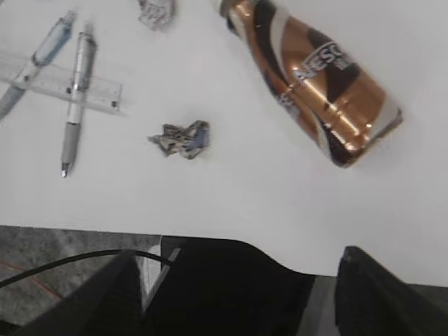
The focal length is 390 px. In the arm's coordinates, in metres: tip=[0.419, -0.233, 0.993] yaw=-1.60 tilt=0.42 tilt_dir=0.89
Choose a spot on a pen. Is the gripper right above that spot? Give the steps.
Pen: at (87, 47)
Spot straight below the gripper: (317, 166)
Gap right in the picture: about -0.210 m
Gap up in the picture: about 0.099 m
Picture right, in the arm's axes = (cos(yaw), sin(yaw)) = (cos(-1.60), sin(-1.60)) = (-0.029, -1.000)
Picture up, in the arm's axes = (-sin(yaw), cos(yaw)) = (1.000, -0.029)
Move = gap right * picture right + gap up * picture up = -0.210 * (-0.029, -1.000) + 0.099 * (1.000, -0.029) = (0.105, 0.207) m
Target = tip + move = (0.419, -0.233) + (0.105, 0.207) = (0.524, -0.026) m
Length of the move = sqrt(0.105^2 + 0.207^2) = 0.232 m
Lined up (within 0.02 m)? 0.232 >= 0.02, so no
